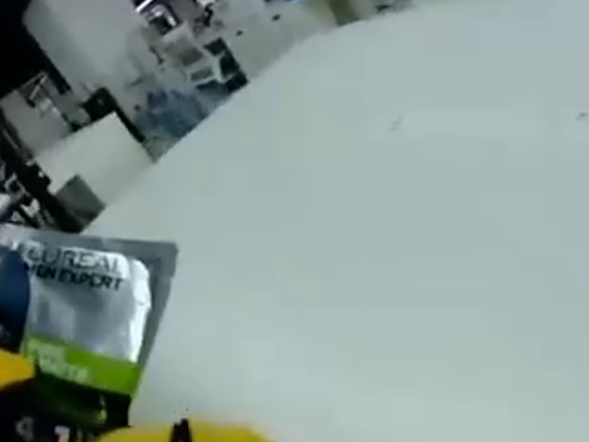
| camera-to-spot at (295, 216) distance (m) | 0.34 |
| the spot at (368, 73) camera depth (m) | 0.55 |
| deeper object, the spot at (139, 77) vs the spot at (96, 137) | spot at (139, 77) |
| camera range gap the spot at (50, 11) over the spot at (182, 380) (m) | 3.10 |
| the spot at (94, 37) camera depth (m) | 3.67 |
